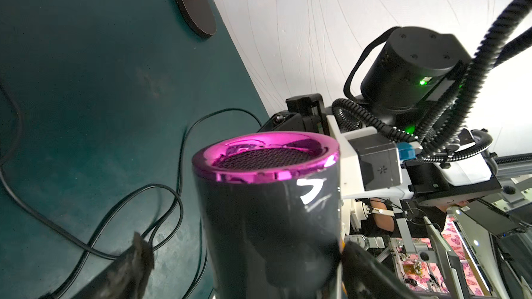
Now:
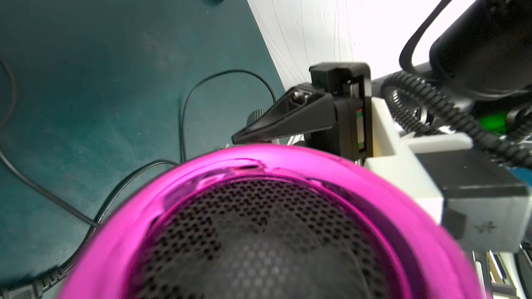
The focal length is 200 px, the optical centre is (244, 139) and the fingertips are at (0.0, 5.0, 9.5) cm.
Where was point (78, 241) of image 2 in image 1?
[71, 267]
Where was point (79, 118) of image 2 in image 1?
[77, 146]
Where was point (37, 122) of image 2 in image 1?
[39, 151]
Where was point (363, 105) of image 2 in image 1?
[321, 120]
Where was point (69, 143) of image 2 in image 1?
[67, 170]
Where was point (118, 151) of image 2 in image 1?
[112, 177]
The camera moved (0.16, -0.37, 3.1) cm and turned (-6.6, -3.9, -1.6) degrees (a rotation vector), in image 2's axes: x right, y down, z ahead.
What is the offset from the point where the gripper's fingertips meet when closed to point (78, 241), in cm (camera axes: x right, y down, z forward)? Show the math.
Same point in image 1: (71, 267)
Lens distortion: small
Without the rotation = (71, 267) rotated by (6.6, 3.9, 1.6) degrees = (100, 227)
Disparity in x = 100 - 78 = 22 px
Pixels from centre = 100 - 244 = -144 px
Depth = (focal length * move right - pixels from centre * move ahead) / disparity = (200 * 0.16 - (-144) * 3.1) / 22 = (32 - (-446.4)) / 22 = 478.4 / 22 = 21.7 cm
Right of the camera: about -18.1 cm
Down from the camera: about 10.4 cm
Offset = (right, down, depth) - fingertips = (-18.1, 10.4, 21.7) - (0.0, 5.0, 9.5) = (-18.1, 5.4, 12.2) cm
Between the fingers? no
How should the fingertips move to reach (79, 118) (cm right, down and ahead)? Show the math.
Same point in image 1: (77, 146)
Lens distortion: small
Without the rotation = (77, 146) rotated by (6.6, 3.9, 1.6) degrees = (99, 119)
Disparity in x = 99 - 79 = 20 px
Pixels from centre = 99 - 244 = -145 px
Depth = (focal length * move right - pixels from centre * move ahead) / disparity = (200 * 0.16 - (-145) * 3.1) / 20 = (32 - (-449.5)) / 20 = 481.5 / 20 = 24.1 cm
Right of the camera: about -20.0 cm
Down from the camera: about -2.3 cm
Offset = (right, down, depth) - fingertips = (-20.0, -2.3, 24.1) - (0.0, 5.0, 9.5) = (-20.0, -7.3, 14.6) cm
Between the fingers? no
